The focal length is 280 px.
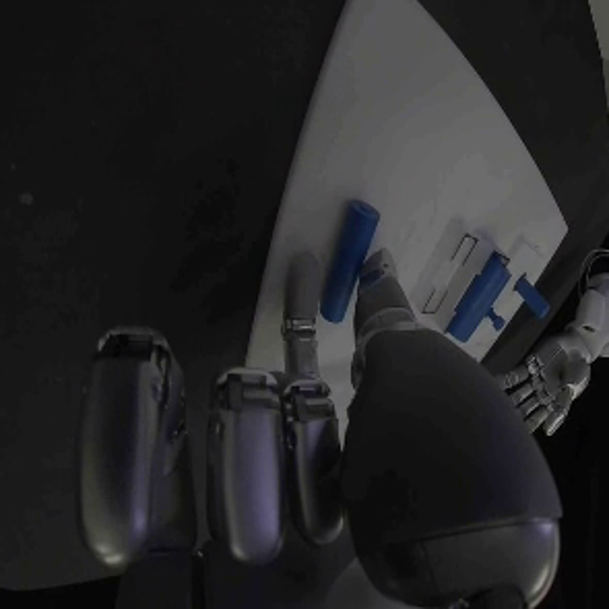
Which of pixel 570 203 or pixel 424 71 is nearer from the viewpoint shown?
pixel 424 71

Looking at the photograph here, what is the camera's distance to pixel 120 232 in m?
0.105

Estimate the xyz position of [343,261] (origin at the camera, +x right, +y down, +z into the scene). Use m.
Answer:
(0.020, -0.018, 0.141)

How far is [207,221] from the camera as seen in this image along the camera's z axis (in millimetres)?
119

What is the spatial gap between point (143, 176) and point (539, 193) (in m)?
0.315

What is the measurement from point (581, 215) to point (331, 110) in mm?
462

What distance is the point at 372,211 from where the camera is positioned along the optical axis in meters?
0.132

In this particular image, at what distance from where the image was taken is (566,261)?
36.7 centimetres

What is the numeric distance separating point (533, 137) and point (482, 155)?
7.2 centimetres

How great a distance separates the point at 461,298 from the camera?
215mm

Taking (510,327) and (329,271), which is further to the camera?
(510,327)

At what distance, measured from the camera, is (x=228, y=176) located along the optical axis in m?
0.112

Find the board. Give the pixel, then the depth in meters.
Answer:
[434, 95], 0.119 meters

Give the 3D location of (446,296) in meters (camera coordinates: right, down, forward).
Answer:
(0.117, -0.007, 0.211)

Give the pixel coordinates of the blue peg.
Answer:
[351, 261]

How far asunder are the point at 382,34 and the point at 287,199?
0.072 metres

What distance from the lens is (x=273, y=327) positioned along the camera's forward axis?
0.161m

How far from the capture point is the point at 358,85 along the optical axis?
105 mm

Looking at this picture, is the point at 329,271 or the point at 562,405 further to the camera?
the point at 562,405
